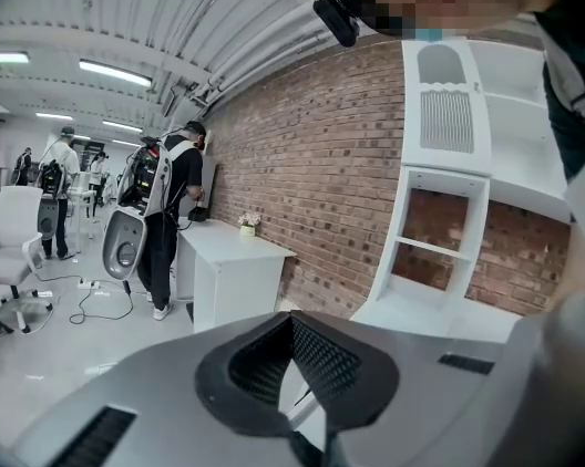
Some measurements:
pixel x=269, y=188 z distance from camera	1.354 m
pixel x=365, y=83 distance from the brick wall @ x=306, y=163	0.683 m
